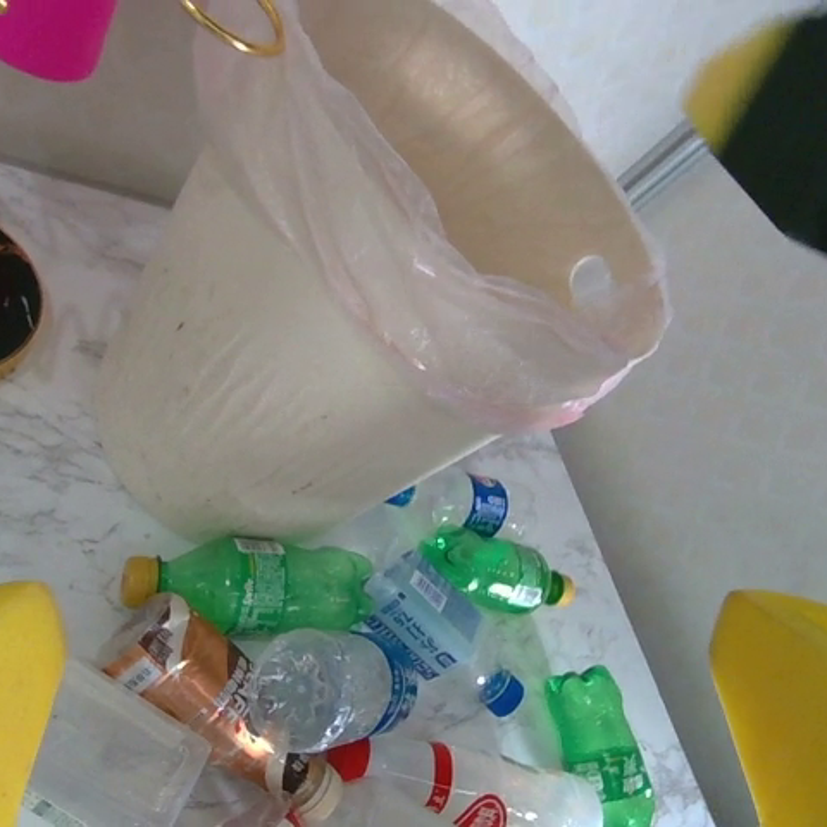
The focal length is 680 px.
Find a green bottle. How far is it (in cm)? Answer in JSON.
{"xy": [602, 753], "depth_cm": 53.6}
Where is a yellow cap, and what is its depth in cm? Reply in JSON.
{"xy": [143, 569], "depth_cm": 40.0}
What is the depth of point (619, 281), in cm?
40.2
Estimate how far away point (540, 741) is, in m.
0.563
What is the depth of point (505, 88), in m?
0.444
